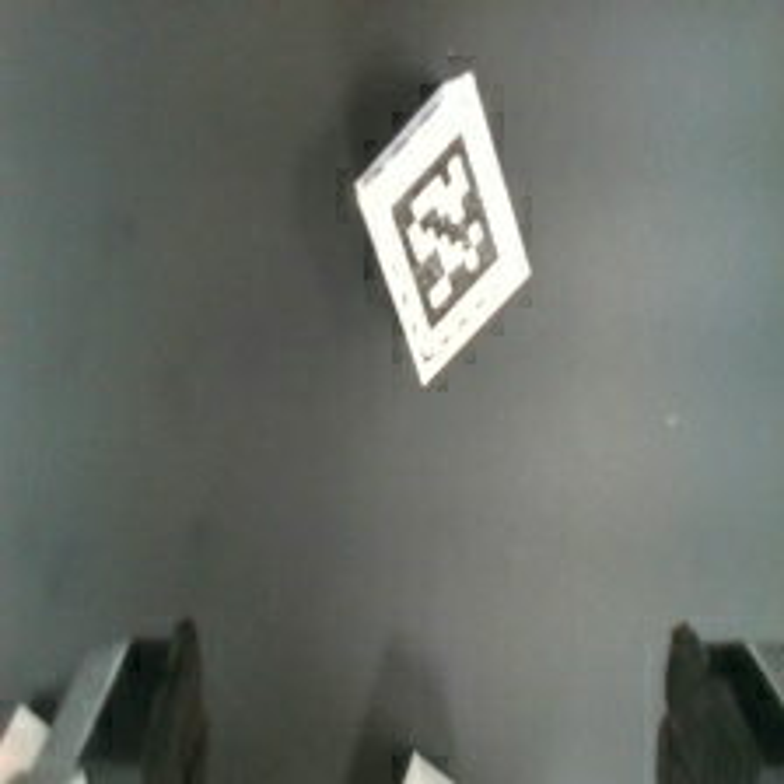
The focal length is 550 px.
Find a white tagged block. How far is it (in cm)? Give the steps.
Position in the image: (435, 208)
Edges: (377, 250), (507, 210)
Apparent size = √((507 - 377)² + (250 - 210)²) = 136 px
Actual size ≈ 3.2 cm
Depth = focal length · actual size / apparent size = 550 · 3.2 / 136 = 12.9 cm
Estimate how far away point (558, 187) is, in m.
0.16
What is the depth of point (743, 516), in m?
0.19
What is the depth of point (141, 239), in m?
0.15
